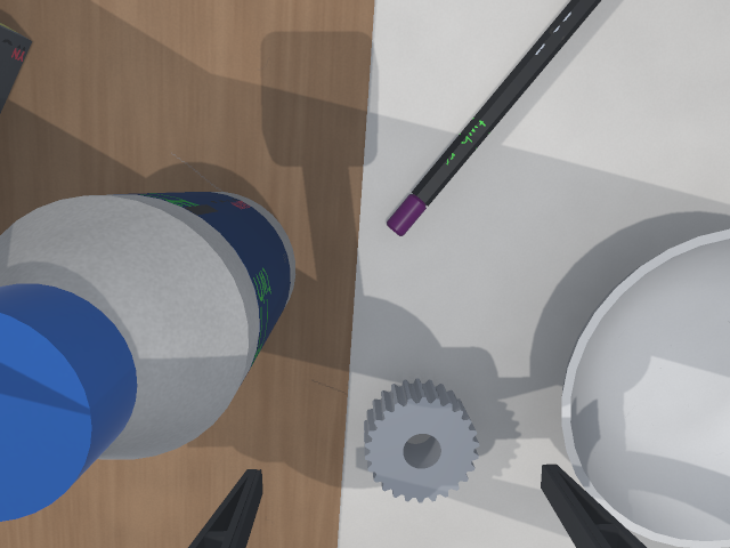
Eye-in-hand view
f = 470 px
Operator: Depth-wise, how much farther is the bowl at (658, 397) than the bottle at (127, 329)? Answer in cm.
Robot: 10.7 centimeters, approximately.
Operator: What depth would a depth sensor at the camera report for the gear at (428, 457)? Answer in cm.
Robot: Looks like 17.6 centimeters.
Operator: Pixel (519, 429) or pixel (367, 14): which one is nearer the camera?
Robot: Looks like pixel (367, 14).
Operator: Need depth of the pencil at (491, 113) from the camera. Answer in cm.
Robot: I'd estimate 15.8 centimeters.
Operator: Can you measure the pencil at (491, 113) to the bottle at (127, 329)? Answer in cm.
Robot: 13.1 centimeters or so.
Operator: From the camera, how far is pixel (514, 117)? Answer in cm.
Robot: I'd say 16.5 centimeters.
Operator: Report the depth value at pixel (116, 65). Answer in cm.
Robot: That's 15.8 centimeters.
